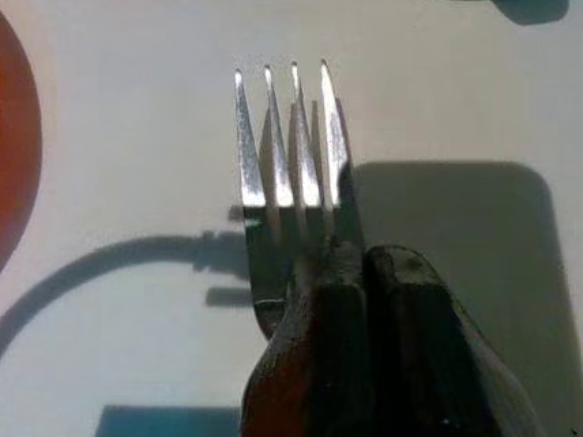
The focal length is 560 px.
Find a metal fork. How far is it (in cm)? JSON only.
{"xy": [308, 207], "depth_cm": 12.7}
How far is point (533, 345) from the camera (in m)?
0.111
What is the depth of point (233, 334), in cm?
11.2
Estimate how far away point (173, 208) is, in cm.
13.0
